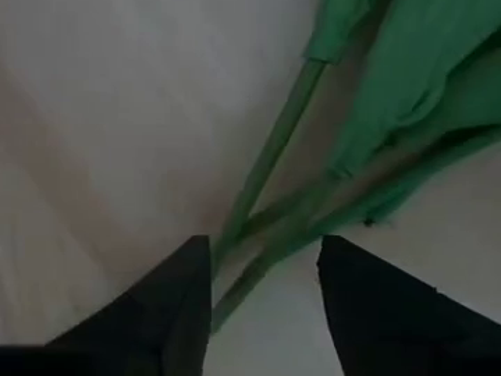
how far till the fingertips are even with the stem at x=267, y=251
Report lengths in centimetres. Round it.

1 cm

